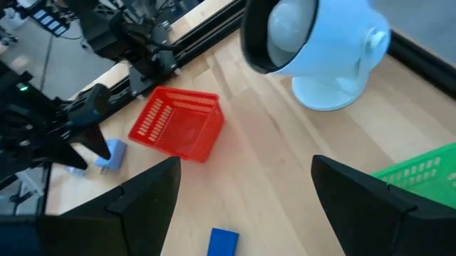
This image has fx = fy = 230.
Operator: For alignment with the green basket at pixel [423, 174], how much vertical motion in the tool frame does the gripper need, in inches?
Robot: 2.9in down relative to the gripper axis.
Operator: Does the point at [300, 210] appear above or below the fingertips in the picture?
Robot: The point at [300, 210] appears below the fingertips in the picture.
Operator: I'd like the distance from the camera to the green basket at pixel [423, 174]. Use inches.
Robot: 9.2in.
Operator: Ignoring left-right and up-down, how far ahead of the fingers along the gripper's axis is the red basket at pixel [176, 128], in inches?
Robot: 12.7in along the approach axis.
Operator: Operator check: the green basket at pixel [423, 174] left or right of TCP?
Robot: Going by the photo, right.
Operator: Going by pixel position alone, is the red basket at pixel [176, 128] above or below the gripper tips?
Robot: In the 2D image, the red basket at pixel [176, 128] is above the gripper tips.
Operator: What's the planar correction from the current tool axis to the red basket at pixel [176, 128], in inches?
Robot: Move 4.3in to the left and 4.1in down.
